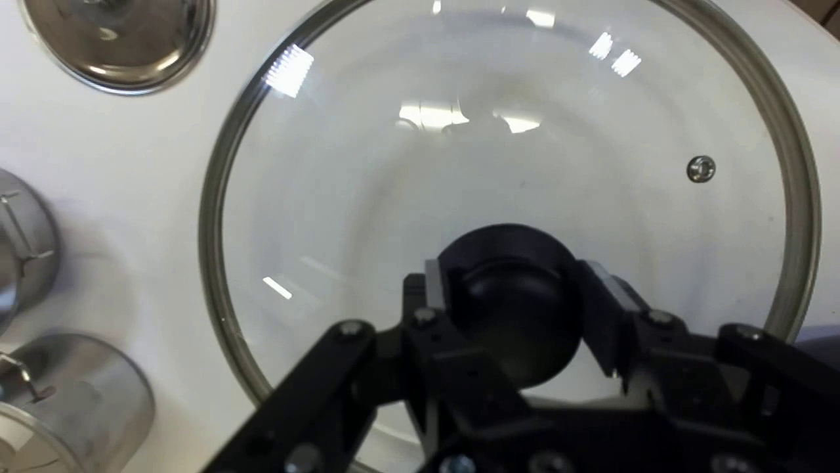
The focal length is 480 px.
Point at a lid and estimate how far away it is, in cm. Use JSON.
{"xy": [581, 119], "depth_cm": 23.5}
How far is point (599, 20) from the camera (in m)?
0.22
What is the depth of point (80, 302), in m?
0.27
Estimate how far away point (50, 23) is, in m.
0.23
